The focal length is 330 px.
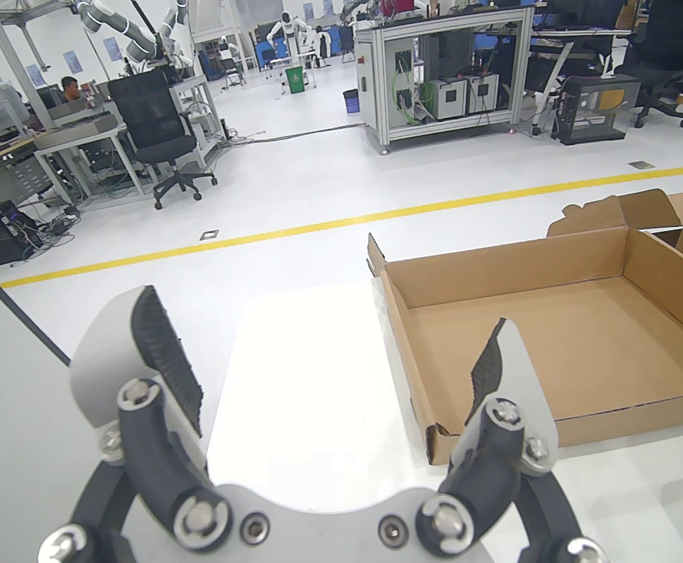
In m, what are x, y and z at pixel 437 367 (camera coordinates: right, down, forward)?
(0.105, 0.094, 0.356)

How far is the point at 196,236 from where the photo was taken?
92.15 inches

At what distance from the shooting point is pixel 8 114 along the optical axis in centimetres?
305.3

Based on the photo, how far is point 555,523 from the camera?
6.8cm

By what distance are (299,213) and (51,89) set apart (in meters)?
3.663

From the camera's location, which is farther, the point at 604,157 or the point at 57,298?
the point at 604,157

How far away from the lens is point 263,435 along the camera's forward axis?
0.320m

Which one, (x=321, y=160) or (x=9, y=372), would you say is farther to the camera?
(x=321, y=160)

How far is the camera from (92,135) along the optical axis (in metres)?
2.885

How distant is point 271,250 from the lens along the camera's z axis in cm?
200.3

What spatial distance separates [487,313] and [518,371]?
33.9 centimetres

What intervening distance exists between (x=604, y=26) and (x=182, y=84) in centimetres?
379.9

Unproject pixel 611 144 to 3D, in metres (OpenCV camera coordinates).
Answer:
(2.070, -1.055, 2.536)

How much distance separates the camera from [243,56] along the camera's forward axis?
6135 mm

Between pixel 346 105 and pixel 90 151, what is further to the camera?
pixel 346 105

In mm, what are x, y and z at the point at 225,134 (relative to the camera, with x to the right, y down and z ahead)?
(-1555, -1973, 4358)

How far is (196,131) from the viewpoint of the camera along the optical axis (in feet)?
11.636

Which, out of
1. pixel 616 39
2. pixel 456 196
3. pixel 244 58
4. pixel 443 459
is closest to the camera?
pixel 443 459

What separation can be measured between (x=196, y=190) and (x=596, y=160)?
3184 mm

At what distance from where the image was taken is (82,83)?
3577 millimetres

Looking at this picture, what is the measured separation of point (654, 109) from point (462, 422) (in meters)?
4.339

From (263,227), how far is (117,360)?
229.9cm

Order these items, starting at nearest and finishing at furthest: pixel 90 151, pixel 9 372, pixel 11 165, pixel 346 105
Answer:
pixel 9 372, pixel 11 165, pixel 90 151, pixel 346 105
